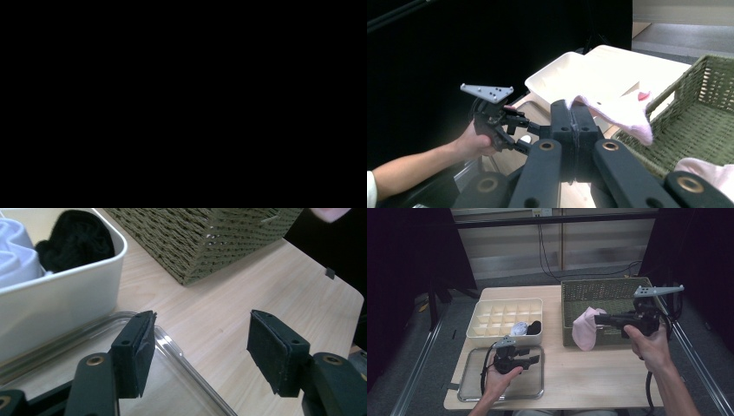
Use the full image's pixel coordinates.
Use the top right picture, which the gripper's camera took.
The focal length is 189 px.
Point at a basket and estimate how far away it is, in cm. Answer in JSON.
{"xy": [709, 107], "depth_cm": 39.0}
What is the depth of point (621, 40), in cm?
150.8
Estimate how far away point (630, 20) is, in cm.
133.2
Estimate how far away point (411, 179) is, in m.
0.434
